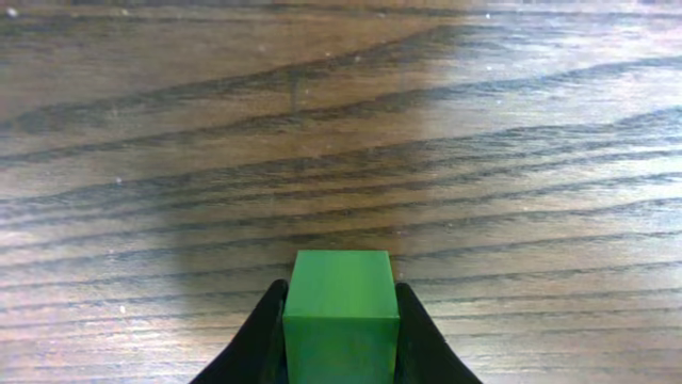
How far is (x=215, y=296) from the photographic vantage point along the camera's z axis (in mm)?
108

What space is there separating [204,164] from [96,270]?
0.168ft

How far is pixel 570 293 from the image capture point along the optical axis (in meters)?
0.104

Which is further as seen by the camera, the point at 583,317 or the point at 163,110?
the point at 583,317

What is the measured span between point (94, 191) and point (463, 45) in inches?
4.00

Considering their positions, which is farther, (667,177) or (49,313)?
(49,313)

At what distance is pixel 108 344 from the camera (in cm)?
11.7

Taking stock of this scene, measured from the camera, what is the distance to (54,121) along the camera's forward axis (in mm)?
87

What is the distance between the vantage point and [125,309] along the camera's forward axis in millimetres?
111

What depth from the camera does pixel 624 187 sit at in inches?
3.54

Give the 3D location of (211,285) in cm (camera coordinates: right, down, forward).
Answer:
(-3.9, 2.7, 10.6)

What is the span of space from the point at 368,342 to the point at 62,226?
9.2 centimetres

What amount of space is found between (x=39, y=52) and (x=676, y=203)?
0.163 metres

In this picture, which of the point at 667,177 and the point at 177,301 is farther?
the point at 177,301

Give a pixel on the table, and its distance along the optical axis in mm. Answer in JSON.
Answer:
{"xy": [160, 127], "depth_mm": 87}

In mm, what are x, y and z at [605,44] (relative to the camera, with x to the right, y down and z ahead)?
(59, -34, 77)

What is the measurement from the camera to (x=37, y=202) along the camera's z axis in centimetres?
9.6

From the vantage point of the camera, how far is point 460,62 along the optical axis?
79 mm
